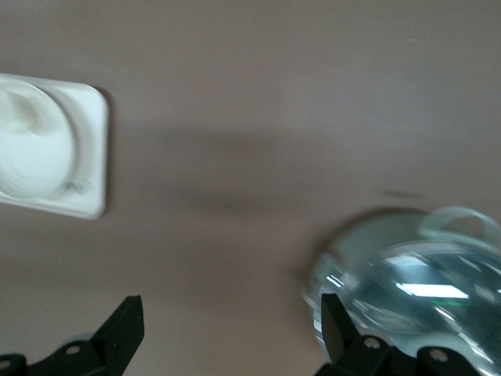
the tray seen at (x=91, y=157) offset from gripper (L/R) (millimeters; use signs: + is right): -256
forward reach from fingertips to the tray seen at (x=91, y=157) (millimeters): 353
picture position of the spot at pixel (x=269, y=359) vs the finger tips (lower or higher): lower
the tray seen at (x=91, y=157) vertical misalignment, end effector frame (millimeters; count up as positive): 72
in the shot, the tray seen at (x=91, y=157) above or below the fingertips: above
